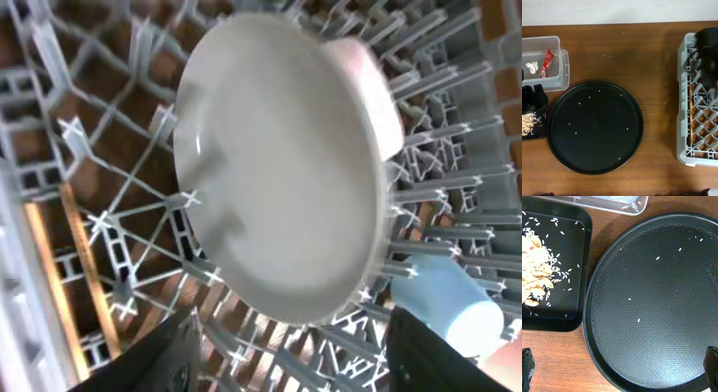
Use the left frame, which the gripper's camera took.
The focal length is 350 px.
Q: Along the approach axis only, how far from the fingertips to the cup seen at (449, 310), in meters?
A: 0.165 meters
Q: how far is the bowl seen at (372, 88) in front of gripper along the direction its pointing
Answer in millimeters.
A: 186 millimeters
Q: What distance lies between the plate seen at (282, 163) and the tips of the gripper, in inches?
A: 5.7 inches
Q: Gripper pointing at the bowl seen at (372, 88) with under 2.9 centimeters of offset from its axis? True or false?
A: false
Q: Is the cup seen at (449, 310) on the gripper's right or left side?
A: right
